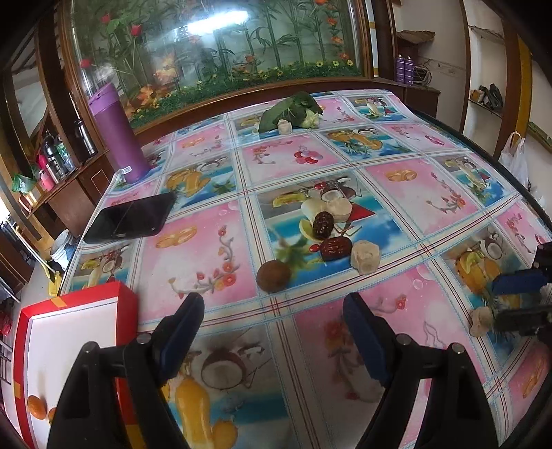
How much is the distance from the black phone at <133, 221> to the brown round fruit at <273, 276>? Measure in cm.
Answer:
approximately 22.0 centimetres
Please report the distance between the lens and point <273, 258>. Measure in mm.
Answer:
approximately 184 millimetres
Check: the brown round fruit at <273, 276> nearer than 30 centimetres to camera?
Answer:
yes
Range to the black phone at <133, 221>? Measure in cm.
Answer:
approximately 24.5 centimetres
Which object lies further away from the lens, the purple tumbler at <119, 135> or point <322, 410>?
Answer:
the purple tumbler at <119, 135>
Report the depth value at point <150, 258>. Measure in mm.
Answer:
approximately 209 millimetres
